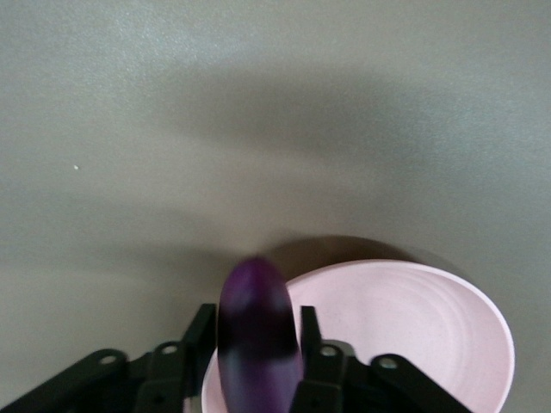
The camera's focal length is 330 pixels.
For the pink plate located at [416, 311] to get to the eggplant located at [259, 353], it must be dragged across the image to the left.
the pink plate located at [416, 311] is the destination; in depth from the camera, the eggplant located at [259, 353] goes farther
